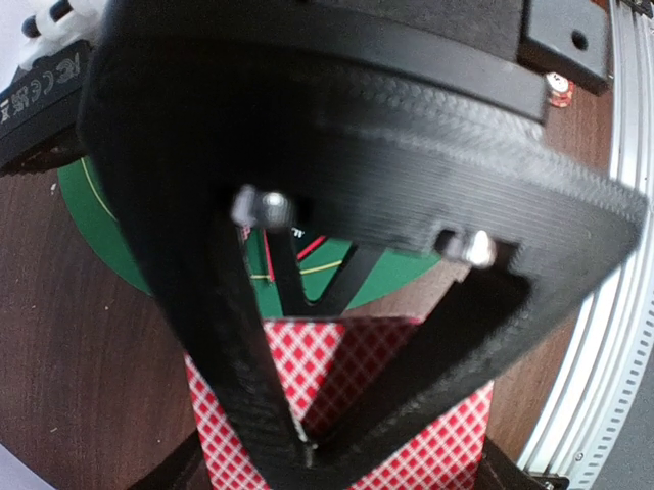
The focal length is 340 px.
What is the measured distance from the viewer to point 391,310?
0.859ft

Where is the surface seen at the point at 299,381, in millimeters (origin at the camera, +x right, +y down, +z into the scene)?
(-7, 25, 64)

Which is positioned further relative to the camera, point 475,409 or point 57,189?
point 57,189

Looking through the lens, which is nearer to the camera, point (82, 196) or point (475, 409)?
point (475, 409)

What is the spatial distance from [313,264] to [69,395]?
0.291 meters

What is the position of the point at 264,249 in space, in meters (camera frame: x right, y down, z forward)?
(-0.055, -0.004, 0.260)

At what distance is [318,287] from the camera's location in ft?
0.855

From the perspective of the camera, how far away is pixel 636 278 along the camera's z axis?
0.259m

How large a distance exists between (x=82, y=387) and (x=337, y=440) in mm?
338

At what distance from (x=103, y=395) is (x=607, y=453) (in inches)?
20.88

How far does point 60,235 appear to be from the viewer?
264 millimetres

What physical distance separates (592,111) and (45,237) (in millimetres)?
574

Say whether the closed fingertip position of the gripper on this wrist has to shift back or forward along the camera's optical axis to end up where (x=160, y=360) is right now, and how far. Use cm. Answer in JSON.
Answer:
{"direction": "forward", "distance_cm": 16.8}

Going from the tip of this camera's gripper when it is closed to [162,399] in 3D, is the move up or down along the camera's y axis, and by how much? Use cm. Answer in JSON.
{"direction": "down", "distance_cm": 7.5}

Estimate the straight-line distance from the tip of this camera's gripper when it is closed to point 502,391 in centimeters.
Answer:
23.1

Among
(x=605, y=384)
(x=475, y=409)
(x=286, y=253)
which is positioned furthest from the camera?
(x=605, y=384)

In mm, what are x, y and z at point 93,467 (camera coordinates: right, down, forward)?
(-262, 230, 259)

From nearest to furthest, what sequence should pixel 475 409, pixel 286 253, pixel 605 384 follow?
pixel 475 409 → pixel 286 253 → pixel 605 384

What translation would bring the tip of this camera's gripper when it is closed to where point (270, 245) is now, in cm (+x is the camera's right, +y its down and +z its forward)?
(-2.6, -5.7, 3.6)

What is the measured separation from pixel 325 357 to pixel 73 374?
13.48 inches

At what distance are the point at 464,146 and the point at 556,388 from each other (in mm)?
329

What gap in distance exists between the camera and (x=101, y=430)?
26.0 cm

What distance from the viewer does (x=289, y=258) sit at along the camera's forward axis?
0.131m

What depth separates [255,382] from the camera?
45 mm

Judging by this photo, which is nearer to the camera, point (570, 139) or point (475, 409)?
point (475, 409)

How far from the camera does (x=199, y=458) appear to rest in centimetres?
6.6

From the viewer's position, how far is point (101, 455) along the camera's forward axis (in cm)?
26.0
